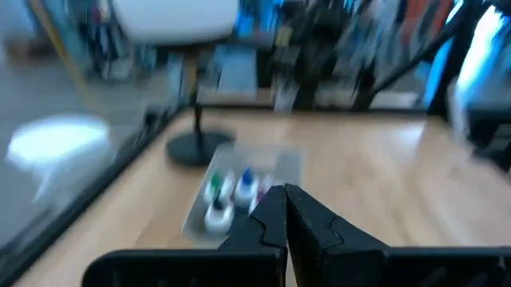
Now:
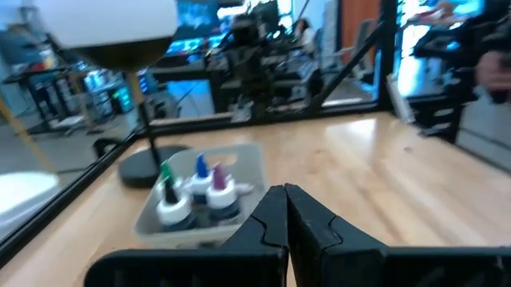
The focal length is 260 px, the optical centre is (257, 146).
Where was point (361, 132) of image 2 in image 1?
[406, 139]
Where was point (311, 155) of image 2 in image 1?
[349, 160]
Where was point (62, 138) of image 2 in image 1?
[112, 85]
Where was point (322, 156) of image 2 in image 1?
[360, 163]
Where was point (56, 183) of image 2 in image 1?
[106, 136]
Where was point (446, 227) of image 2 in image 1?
hidden
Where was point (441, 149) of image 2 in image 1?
[491, 177]
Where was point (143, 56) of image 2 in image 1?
[201, 47]
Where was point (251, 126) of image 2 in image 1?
[292, 114]
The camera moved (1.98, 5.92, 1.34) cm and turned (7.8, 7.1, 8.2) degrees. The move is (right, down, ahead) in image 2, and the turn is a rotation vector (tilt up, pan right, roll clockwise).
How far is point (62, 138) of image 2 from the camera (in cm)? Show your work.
Same point in image 1: (112, 85)
Lens distortion: small
With the camera's turn undone = (112, 85) rotated by (-7.8, -7.1, -8.2) degrees = (64, 143)
Disparity in y = 143 - 138 = 5 px, too small to triangulate
Depth ≈ 357.5 cm
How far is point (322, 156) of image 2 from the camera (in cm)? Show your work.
Same point in image 1: (360, 163)
Lens distortion: small
With the camera's turn undone = (360, 163) rotated by (-7.8, -7.1, -8.2) degrees = (329, 185)
Disparity in y = 185 - 156 = 29 px
Pixels from centre = 185 - 146 = 39 px
Depth = (focal length * move down - pixels from centre * move ahead) / disparity = (260 * 5.92 - 39 * 1.34) / 29 = (1539.2 - 52.26) / 29 = 1486.94 / 29 = 51.3 cm
